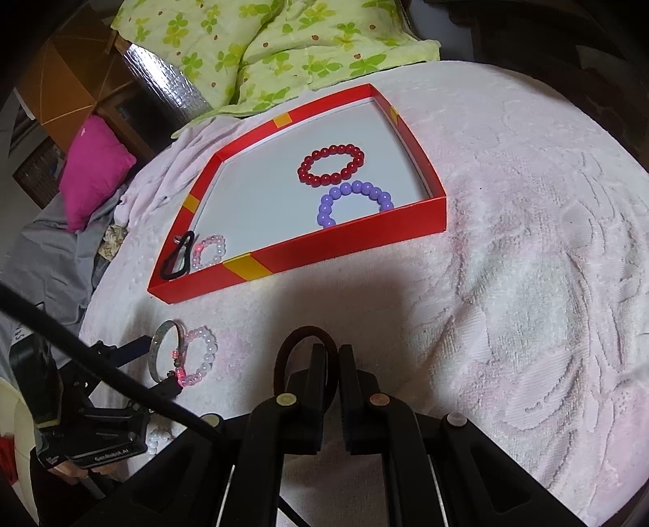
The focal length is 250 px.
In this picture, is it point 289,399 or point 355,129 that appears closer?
point 289,399

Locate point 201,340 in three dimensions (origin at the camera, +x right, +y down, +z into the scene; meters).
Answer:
(-0.105, 0.045, 0.183)

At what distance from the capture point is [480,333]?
10.5cm

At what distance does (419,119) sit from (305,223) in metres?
0.186

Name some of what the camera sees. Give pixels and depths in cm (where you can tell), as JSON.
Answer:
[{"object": "dark brown hair tie", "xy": [290, 349]}, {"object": "silver bangle", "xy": [160, 347]}, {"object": "pale pink towel", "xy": [527, 264], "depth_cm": 11.2}, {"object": "red tray", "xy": [345, 243], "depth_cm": 15.3}, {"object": "red bead bracelet", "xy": [331, 164]}, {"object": "purple bead bracelet", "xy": [355, 201]}]

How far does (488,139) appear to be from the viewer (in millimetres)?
173

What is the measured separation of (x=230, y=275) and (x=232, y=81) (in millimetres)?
816

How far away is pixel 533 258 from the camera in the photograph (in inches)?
4.42

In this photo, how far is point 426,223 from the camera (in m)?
0.139

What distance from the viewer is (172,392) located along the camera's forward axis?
0.162 meters

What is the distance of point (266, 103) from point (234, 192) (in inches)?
16.88

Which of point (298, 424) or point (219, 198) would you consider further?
point (219, 198)

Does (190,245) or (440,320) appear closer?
(440,320)

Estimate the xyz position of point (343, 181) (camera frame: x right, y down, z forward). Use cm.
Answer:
(1.2, -8.8, 19.8)

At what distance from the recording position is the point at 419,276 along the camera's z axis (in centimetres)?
13.8

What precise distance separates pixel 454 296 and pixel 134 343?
0.285 meters

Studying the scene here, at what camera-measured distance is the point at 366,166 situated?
0.655ft

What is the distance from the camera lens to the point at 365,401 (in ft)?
0.251
